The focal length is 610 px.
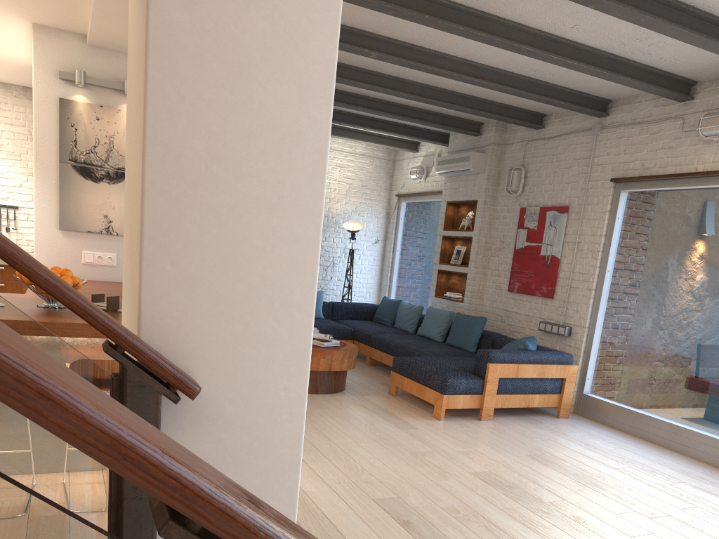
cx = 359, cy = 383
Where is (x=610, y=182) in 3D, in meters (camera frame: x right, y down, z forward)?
(2.39, -1.92, 5.84)

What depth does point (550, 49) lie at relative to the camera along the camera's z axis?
443 cm

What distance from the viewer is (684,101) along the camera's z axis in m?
5.14

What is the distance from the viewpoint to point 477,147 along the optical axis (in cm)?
742

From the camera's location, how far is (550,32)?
14.2 ft

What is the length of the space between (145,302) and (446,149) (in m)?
7.69

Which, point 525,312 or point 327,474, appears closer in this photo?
point 327,474

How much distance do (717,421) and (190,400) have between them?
480 cm

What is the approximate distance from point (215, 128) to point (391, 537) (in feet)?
7.31

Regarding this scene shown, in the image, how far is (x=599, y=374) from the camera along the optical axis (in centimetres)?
607

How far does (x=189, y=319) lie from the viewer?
1.50m

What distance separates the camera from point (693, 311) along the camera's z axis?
5.17m

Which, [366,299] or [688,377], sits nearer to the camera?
[688,377]

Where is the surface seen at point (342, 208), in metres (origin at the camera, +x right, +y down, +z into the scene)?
(-0.27, -2.71, 9.48)

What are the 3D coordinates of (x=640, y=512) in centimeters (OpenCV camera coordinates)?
(174, 80, 379)

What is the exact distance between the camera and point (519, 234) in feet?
22.8

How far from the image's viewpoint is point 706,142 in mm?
4965

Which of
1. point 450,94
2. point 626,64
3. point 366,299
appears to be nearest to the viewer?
point 626,64

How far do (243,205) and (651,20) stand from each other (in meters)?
3.39

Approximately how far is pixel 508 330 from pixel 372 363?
1.73 meters

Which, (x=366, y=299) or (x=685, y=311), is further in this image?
(x=366, y=299)

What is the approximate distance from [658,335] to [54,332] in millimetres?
4860

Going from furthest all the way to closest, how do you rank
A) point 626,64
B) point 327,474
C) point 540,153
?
point 540,153
point 626,64
point 327,474
